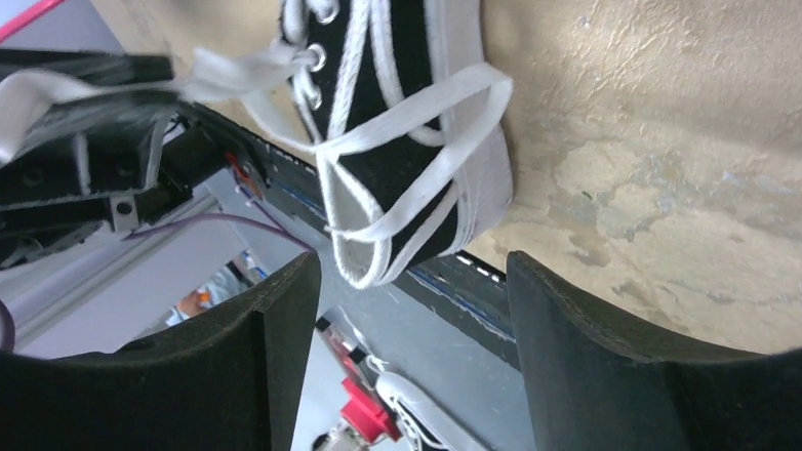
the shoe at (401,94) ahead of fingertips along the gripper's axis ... 0.042m
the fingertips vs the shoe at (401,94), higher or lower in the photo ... lower
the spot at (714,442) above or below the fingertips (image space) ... below
